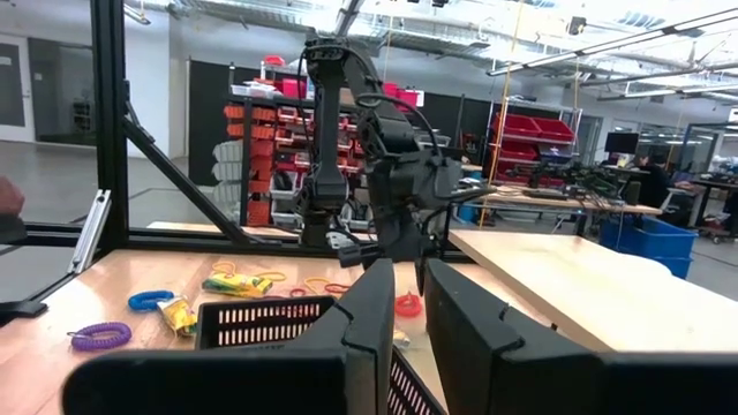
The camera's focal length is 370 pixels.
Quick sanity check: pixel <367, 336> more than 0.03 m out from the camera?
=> yes
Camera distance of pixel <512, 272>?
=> 0.35 m
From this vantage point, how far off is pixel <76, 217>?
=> 3.01 m
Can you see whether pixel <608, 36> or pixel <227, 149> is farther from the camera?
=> pixel <608, 36>
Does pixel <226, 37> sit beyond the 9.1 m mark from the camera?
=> no
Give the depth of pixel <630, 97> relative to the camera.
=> 4.63 m
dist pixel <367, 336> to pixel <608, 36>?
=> 5.47 m
